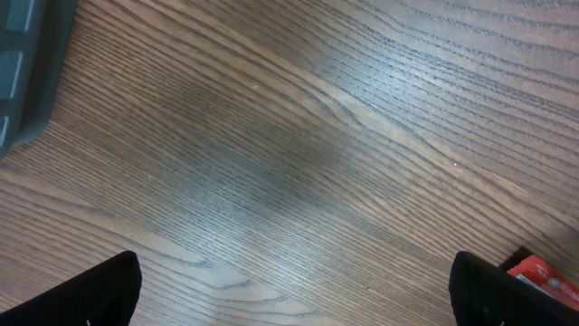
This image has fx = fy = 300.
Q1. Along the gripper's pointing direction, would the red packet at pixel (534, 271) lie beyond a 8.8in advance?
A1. Nope.

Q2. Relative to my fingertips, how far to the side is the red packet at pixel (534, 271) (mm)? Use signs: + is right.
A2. 182

